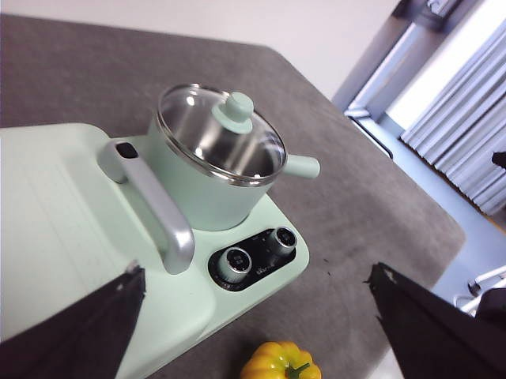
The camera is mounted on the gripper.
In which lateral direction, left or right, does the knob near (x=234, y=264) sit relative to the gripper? Left, that's it.
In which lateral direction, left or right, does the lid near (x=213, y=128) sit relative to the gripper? Left, that's it.
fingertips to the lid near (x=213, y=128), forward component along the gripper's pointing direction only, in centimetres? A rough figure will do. Looks like 28 cm.
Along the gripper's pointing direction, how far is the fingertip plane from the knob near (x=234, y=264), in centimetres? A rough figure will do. 22 cm along the approach axis.
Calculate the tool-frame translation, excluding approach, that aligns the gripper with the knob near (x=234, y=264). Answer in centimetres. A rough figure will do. Move 3 cm to the left and 14 cm down.
